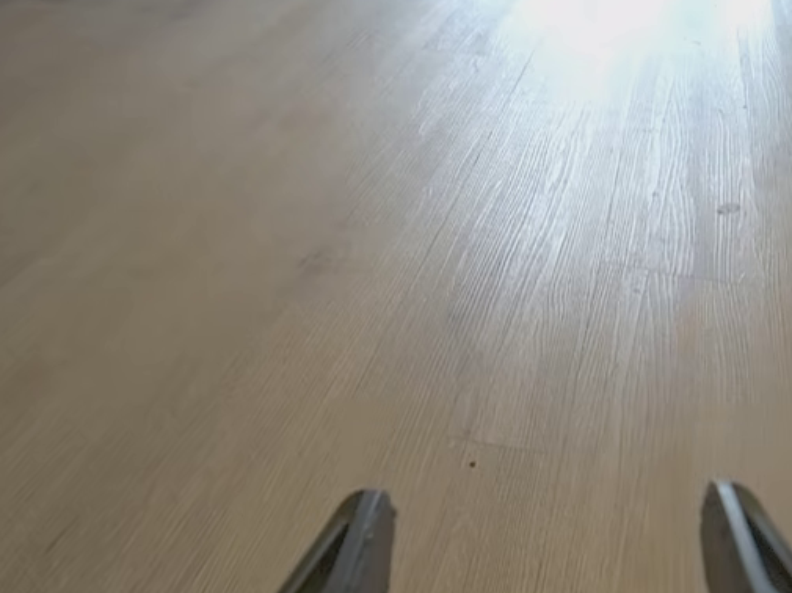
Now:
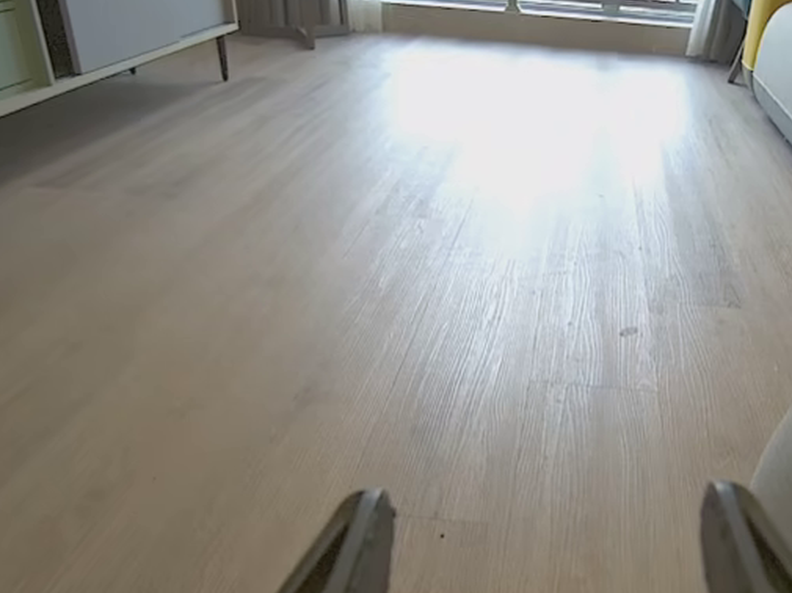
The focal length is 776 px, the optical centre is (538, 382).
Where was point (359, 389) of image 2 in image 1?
[382, 260]
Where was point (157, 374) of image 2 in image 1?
[133, 224]
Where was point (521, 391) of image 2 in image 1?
[587, 275]
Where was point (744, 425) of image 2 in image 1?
out of view
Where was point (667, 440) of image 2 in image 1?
[776, 353]
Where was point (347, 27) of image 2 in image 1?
out of view
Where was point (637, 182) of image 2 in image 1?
[740, 31]
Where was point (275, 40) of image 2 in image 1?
out of view
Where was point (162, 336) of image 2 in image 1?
[147, 178]
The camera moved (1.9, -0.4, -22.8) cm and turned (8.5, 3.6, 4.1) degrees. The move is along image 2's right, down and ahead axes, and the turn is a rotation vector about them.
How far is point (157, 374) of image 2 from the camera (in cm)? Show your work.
Match in image 1: (133, 224)
Lens distortion: small
Corrected for the turn = (133, 224) rotated by (-8.5, -3.6, -4.1) degrees = (70, 369)
Parallax in x = 70 − 157 = -87 px
Pixels from centre = 70 − 538 = -468 px
Depth = (focal length × move right − pixels from centre × move ahead) ÷ parallax = (776 × 1.9 − (-468) × (-22.8)) ÷ (-87) = (1474.4 − 10670.4) ÷ (-87) = -9196 ÷ (-87) = 105.7 cm
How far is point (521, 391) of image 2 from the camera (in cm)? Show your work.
Match in image 1: (587, 275)
Lens distortion: small
Corrected for the turn = (587, 275) rotated by (-8.5, -3.6, -4.1) degrees = (534, 389)
Parallax in x = 534 − 521 = 13 px
Pixels from centre = 534 − 538 = -4 px
Depth = (focal length × move right − pixels from centre × move ahead) ÷ parallax = (776 × 1.9 − (-4) × (-22.8)) ÷ 13 = (1474.4 − 91.2) ÷ 13 = 1383.2 ÷ 13 = 106.4 cm
